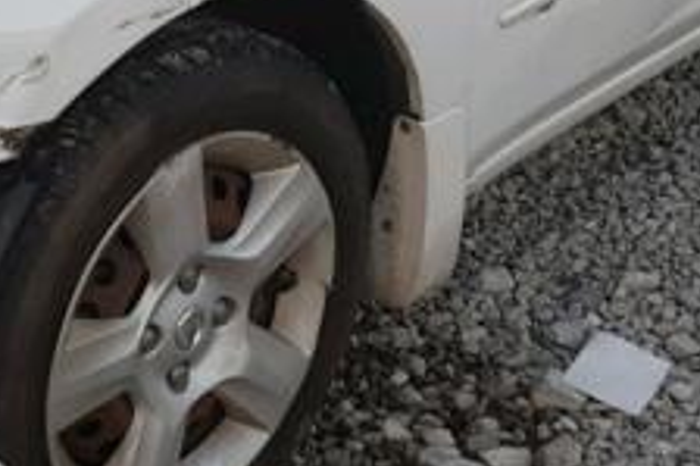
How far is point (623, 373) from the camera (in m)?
3.084
